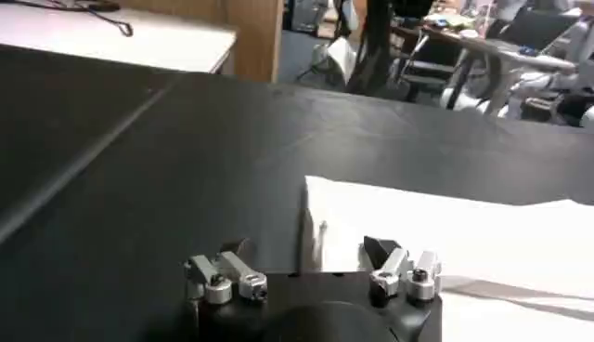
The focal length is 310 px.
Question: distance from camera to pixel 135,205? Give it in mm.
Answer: 251 millimetres from the camera.

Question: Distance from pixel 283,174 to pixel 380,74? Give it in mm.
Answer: That's roughly 1406 millimetres.

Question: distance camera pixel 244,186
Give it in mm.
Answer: Depth: 293 millimetres.

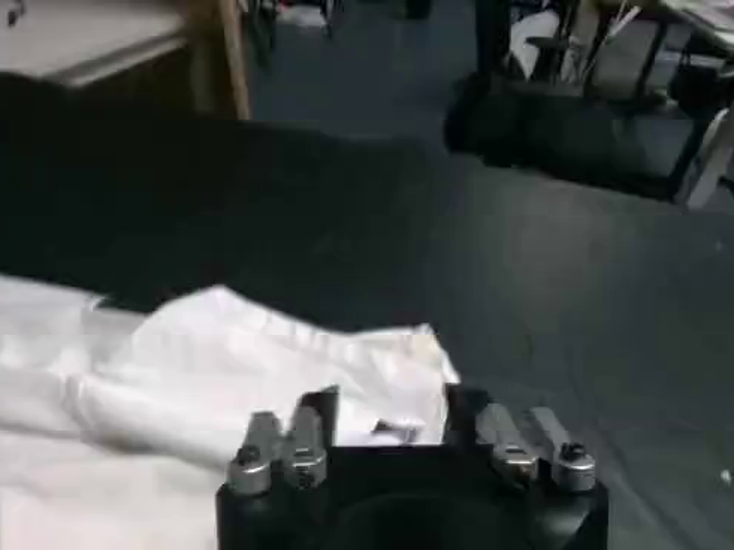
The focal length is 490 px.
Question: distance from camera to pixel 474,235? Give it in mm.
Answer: 474 millimetres from the camera.

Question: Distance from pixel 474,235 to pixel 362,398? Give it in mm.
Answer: That's roughly 249 millimetres.

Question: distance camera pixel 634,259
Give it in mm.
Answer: Depth: 456 millimetres.

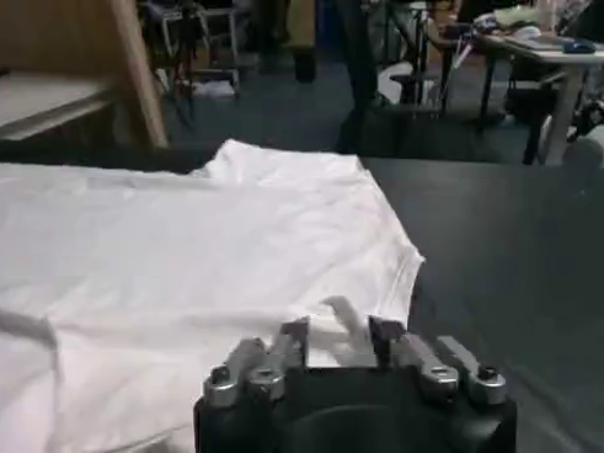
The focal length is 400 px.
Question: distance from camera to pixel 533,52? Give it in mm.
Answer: 1286 millimetres from the camera.

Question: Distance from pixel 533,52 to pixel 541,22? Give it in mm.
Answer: That's roughly 590 millimetres.

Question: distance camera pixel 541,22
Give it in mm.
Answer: Depth: 1697 millimetres.

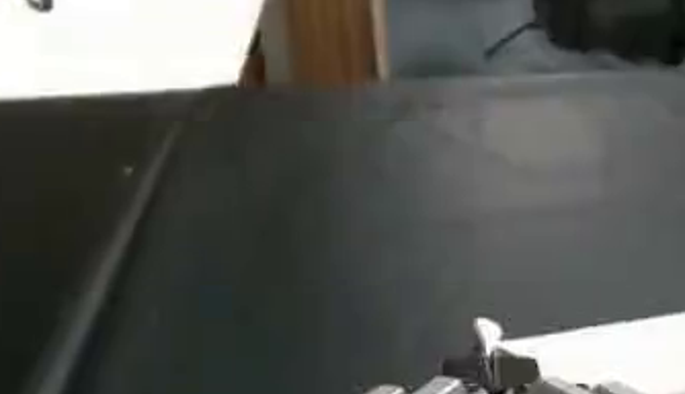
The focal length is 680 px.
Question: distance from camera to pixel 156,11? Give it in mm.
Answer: 771 millimetres from the camera.

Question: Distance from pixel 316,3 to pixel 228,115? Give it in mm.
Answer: That's roughly 615 millimetres.

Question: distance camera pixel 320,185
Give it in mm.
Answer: Depth: 452 millimetres.

